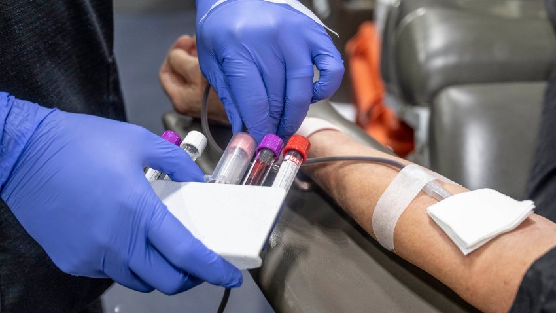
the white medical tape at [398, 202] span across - 0.02 meters
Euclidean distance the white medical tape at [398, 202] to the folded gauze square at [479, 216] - 0.06 meters
